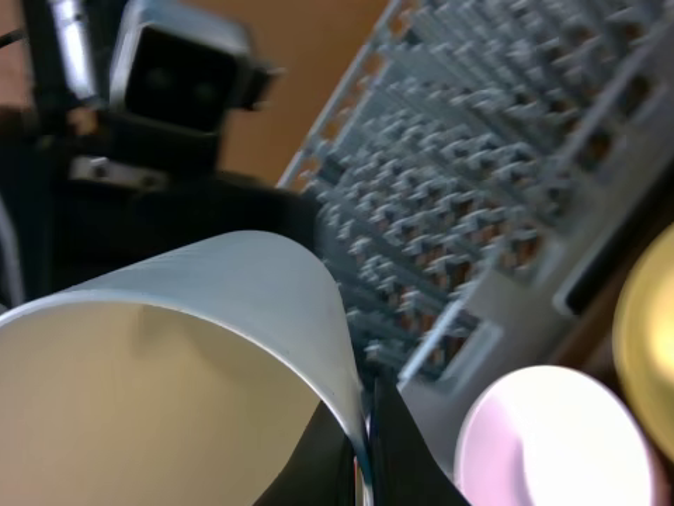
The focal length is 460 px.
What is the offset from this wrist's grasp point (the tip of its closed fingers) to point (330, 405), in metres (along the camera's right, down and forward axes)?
(-0.004, -0.011, -0.023)

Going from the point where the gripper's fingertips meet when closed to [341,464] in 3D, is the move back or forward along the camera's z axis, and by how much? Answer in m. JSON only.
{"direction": "back", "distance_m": 0.033}

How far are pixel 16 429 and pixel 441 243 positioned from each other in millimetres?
418

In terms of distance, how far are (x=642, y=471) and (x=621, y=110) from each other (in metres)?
0.20

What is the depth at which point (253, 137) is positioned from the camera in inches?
33.40

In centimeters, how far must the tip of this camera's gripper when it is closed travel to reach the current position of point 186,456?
6.2

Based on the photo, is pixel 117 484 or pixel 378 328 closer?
pixel 117 484

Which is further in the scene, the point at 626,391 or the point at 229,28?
the point at 626,391

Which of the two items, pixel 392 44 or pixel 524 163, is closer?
pixel 524 163

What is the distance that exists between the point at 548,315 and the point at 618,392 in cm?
6.3

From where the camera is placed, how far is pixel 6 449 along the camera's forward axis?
0.09 m

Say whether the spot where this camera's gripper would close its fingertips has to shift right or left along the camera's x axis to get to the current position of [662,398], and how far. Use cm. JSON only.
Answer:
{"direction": "right", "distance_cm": 18.3}

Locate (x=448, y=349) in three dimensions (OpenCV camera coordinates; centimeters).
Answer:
(7.8, 6.7, 31.4)

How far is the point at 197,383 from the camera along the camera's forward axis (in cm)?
14.1

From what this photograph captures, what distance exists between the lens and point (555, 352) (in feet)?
1.05

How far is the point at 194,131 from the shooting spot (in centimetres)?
19.4

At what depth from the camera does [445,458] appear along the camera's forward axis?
0.34 metres

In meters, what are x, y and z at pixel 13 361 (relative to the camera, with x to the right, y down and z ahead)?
(-0.062, 0.021, 0.089)

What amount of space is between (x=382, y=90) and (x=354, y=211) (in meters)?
0.19

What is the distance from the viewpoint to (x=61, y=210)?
166 millimetres

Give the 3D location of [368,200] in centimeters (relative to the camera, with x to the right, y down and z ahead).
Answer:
(4.5, -7.4, 63.6)

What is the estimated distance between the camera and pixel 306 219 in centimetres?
21.8

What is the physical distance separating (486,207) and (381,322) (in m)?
0.16

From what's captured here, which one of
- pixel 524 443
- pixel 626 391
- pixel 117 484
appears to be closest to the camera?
pixel 117 484

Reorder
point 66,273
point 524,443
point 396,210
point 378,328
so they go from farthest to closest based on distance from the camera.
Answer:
point 396,210
point 378,328
point 524,443
point 66,273

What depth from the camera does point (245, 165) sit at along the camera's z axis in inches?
34.17
